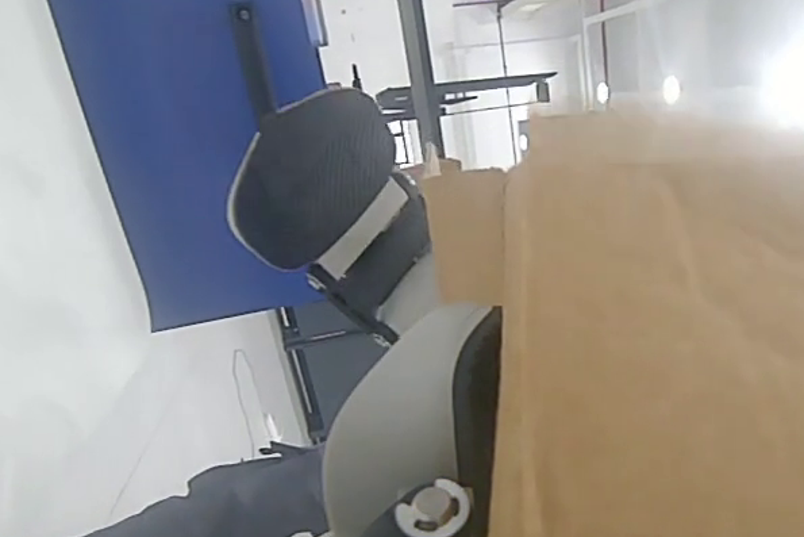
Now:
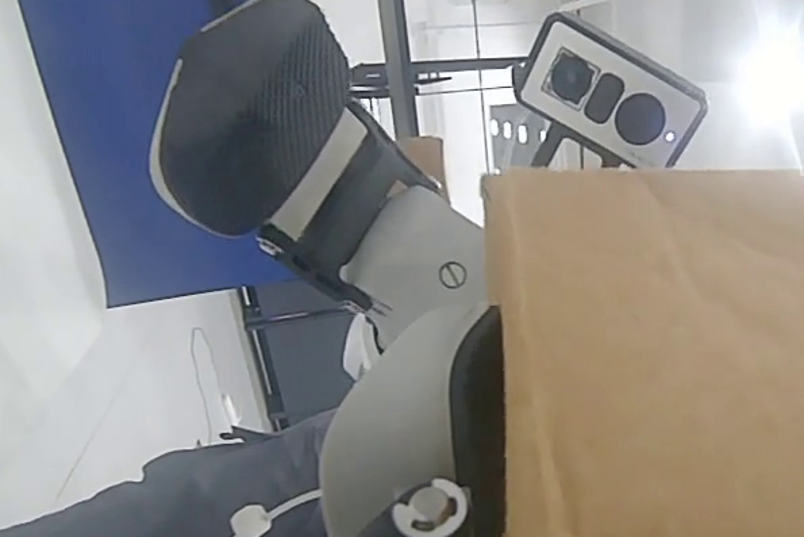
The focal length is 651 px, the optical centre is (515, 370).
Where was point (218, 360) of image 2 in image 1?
[259, 380]
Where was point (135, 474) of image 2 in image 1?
[181, 489]
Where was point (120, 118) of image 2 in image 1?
[159, 158]
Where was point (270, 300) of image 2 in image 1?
[308, 321]
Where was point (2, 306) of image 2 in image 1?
[56, 335]
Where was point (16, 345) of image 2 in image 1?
[70, 370]
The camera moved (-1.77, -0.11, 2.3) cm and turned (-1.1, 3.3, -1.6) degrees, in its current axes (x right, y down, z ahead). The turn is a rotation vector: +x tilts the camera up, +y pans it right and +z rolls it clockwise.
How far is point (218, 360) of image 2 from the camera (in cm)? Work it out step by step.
In image 1: (259, 380)
Lens distortion: small
Corrected for the turn = (259, 380) rotated by (1.1, -3.3, 1.6) degrees = (215, 360)
Disparity in x = 215 - 218 = -3 px, too small to triangulate
Estimated depth ≈ 351.3 cm
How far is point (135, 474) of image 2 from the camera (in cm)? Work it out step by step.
In image 1: (181, 489)
Lens distortion: too large to triangulate
Estimated depth ≈ 207.5 cm
